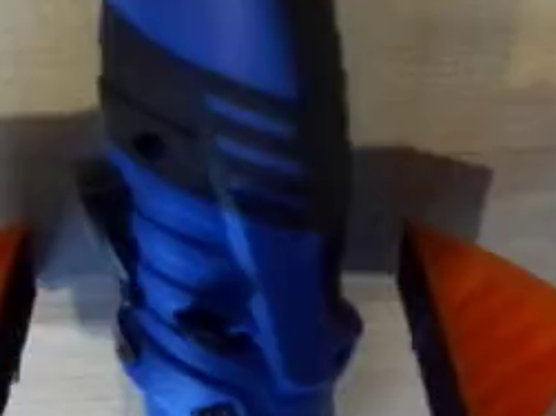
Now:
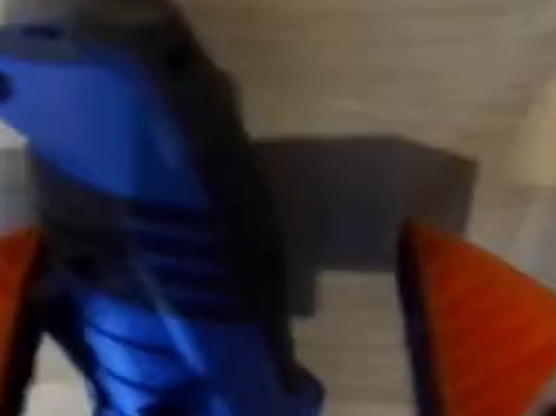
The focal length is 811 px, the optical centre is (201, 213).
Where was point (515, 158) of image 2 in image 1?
[536, 1]
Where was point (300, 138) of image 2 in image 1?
hidden
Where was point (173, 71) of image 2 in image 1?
moved
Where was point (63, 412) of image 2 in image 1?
[97, 350]
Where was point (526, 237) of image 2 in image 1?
out of view
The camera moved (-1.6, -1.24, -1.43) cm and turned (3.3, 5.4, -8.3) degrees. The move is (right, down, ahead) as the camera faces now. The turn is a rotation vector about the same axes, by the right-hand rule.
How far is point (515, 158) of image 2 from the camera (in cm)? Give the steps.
Same point in image 1: (536, 1)
Lens distortion: small
With the camera's turn undone = (536, 1) rotated by (-3.3, -5.4, 8.3) degrees = (469, 99)
Shift in y = 99 - 158 = -59 px
Pixels from centre = 99 - 213 = -114 px
Depth = (focal length × move down - pixels from centre × move ahead) / shift = (811 × (-1.24) - (-114) × (-1.43)) / (-59) = (-1005.64 - 163.02) / (-59) = -1168.66 / (-59) = 19.8 cm
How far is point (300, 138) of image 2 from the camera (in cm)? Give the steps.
Same point in image 1: hidden, so can't triangulate
Depth by eye ≈ 19.1 cm
